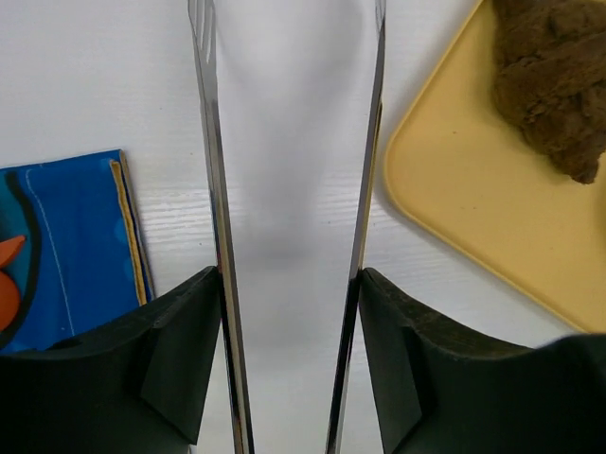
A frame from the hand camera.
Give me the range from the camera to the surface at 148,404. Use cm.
Approx. 7.8cm
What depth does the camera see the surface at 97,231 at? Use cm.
Approx. 19.9cm
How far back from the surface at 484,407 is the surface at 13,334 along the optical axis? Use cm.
Approx. 15.1cm
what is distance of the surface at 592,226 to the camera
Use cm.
Approx. 23.1cm
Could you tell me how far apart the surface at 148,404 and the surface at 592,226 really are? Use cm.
Approx. 26.6cm
